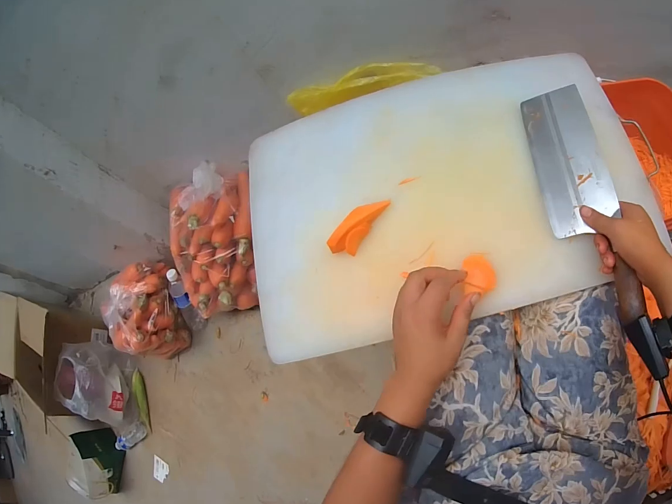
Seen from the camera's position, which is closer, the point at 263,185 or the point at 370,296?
the point at 370,296

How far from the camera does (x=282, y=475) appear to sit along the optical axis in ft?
2.769

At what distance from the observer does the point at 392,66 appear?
2.159 ft

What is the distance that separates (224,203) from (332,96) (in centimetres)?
34.1

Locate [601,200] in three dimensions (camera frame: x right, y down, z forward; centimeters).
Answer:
(29.7, -6.7, 32.7)

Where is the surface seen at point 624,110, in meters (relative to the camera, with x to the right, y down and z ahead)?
(0.556, -0.316, 0.517)

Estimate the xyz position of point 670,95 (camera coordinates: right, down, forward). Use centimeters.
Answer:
(60.6, -33.8, 41.9)

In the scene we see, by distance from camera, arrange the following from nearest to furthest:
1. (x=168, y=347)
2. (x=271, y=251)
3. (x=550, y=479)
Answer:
(x=550, y=479) → (x=271, y=251) → (x=168, y=347)

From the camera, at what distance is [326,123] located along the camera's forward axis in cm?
52.5

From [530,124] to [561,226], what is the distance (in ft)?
0.486

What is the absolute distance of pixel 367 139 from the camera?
19.39 inches

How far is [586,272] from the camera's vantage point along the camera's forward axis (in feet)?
1.165

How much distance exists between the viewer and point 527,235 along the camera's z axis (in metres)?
0.384

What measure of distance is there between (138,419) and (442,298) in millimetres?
1206

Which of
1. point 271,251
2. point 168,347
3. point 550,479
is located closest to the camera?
point 550,479

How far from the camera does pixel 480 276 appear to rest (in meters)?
0.379

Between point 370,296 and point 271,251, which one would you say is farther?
point 271,251

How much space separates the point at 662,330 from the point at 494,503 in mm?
263

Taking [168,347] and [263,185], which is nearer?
[263,185]

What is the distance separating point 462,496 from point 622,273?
0.317m

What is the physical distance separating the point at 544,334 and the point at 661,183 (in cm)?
47.8

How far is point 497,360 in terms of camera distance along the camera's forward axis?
382mm

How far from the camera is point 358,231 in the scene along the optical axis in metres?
0.448
